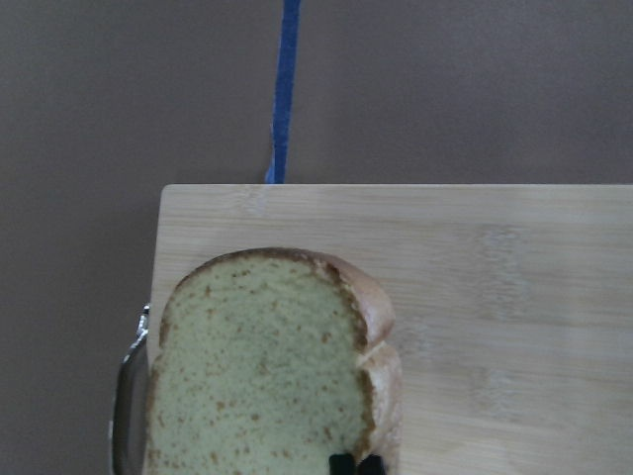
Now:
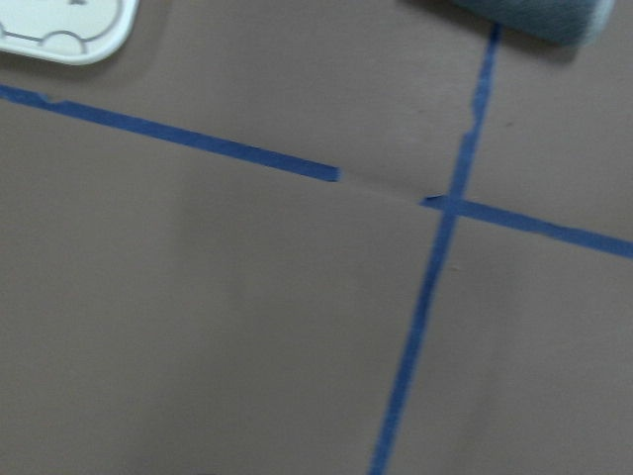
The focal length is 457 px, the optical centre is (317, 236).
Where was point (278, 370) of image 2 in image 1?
[172, 18]
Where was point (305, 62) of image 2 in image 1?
out of view
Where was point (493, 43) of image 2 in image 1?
out of view
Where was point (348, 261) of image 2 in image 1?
out of view
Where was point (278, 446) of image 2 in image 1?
[180, 87]
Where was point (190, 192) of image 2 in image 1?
out of view
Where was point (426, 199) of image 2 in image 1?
out of view
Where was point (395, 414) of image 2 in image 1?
[291, 16]
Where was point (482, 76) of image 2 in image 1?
out of view
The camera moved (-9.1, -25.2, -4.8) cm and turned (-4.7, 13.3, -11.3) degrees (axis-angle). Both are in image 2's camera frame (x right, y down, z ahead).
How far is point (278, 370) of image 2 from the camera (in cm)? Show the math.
In image 1: (172, 18)
Lens distortion: small
Without the rotation = (172, 18) rotated by (4.7, -13.3, 11.3) degrees = (93, -95)
Parallax in y = -95 − 370 = -465 px
Pixels from centre = -95 − 236 = -331 px
Depth = (focal length × move down − pixels from centre × move ahead) / parallax = (457 × (-25.2) − (-331) × (-4.8)) / (-465) = (-11516.4 − 1588.8) / (-465) = -13105.2 / (-465) = 28.2 cm
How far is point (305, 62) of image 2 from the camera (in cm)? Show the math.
In image 1: out of view, so can't triangulate
Estimated depth ≈ 29.5 cm
